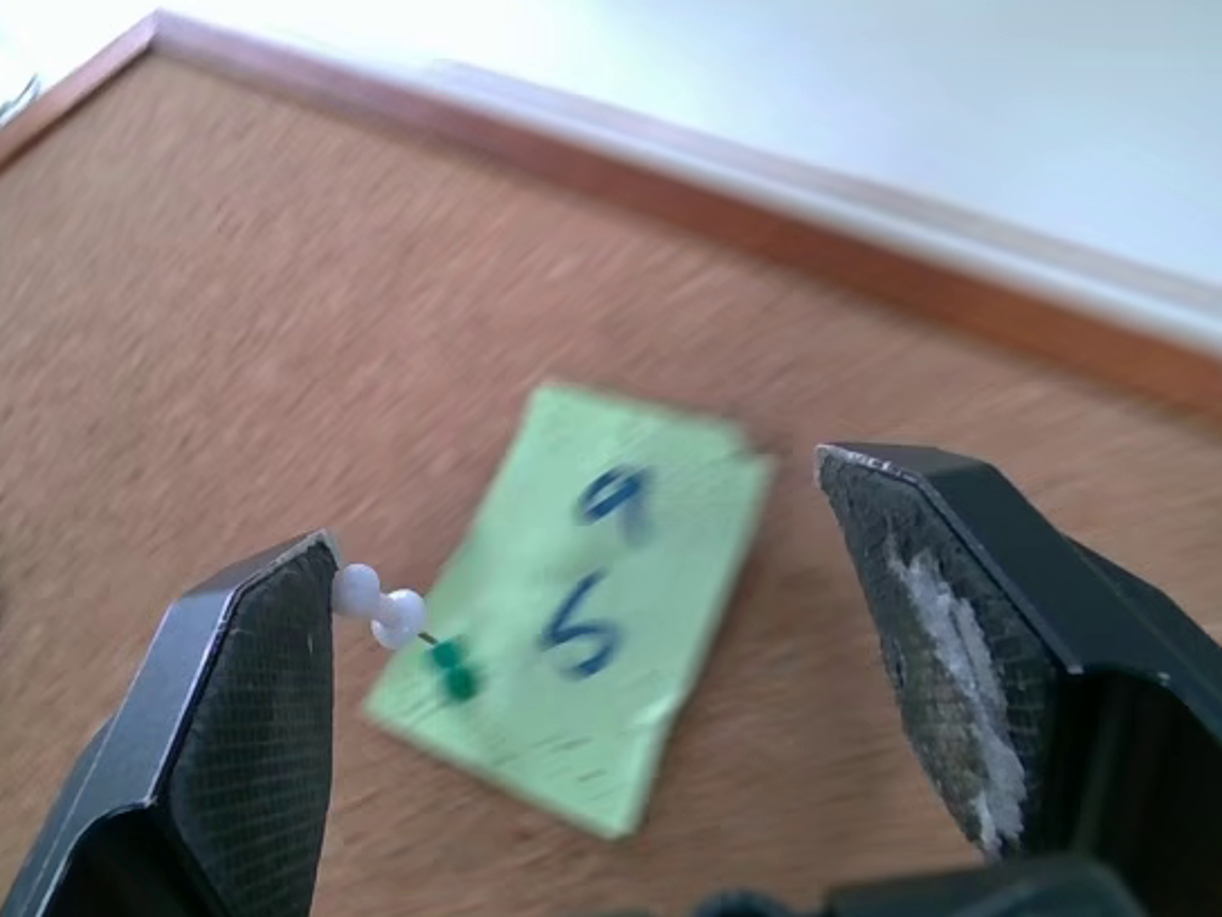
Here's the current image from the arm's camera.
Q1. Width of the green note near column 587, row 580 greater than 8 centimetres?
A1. no

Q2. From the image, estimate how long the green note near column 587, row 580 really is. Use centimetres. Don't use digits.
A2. eight centimetres

